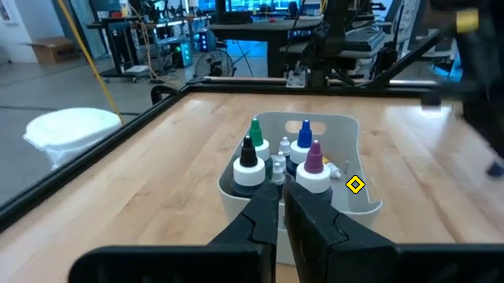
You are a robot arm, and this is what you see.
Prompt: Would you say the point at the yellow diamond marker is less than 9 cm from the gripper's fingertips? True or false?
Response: false

